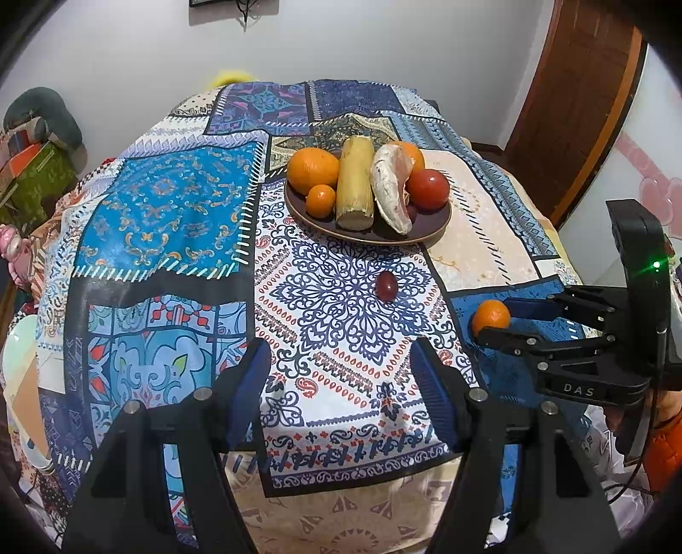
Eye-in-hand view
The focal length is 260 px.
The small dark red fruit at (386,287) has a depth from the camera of 0.217 m.
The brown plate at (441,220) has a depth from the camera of 0.267 m.
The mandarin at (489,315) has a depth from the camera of 0.187 m.
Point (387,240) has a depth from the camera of 0.236 m.
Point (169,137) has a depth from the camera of 0.343 m.
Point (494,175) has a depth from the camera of 0.386 m.
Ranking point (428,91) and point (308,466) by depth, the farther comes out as point (428,91).
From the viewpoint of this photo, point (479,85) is 1.281 m away.
